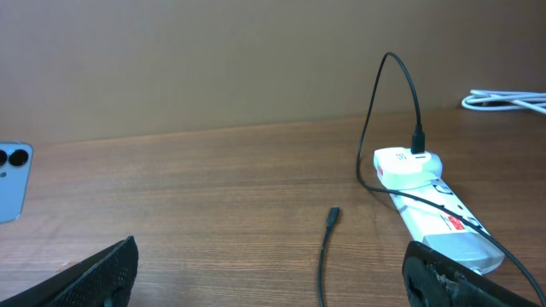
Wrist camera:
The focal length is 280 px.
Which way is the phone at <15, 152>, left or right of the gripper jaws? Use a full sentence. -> Aligning the TCP with the phone at <15, 152> requires a shift to the left.
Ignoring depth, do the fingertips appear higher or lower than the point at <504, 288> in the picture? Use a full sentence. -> In the picture, the fingertips appear higher than the point at <504, 288>.
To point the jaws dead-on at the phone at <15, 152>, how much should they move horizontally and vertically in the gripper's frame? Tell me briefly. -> You'd move 20.6 centimeters left and 2.0 centimeters down.
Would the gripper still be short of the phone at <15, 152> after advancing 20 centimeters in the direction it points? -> No.
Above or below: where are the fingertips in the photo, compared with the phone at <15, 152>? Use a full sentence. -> In the photo, the fingertips are below the phone at <15, 152>.
